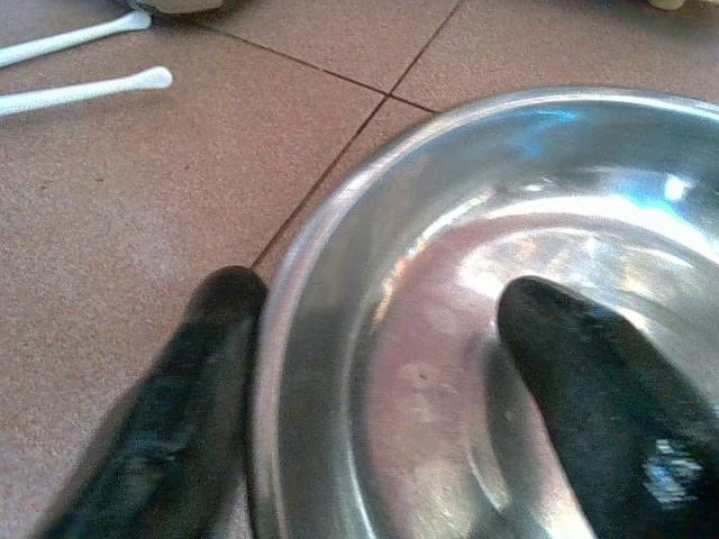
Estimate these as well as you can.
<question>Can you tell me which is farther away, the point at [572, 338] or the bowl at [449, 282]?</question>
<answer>The bowl at [449, 282].</answer>
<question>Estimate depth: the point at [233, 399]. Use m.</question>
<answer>0.075 m.</answer>
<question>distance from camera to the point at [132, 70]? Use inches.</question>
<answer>6.9 in.</answer>
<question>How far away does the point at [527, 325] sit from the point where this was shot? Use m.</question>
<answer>0.090 m.</answer>
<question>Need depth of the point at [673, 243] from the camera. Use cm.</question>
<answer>13.2 cm.</answer>
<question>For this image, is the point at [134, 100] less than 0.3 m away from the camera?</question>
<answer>Yes.</answer>
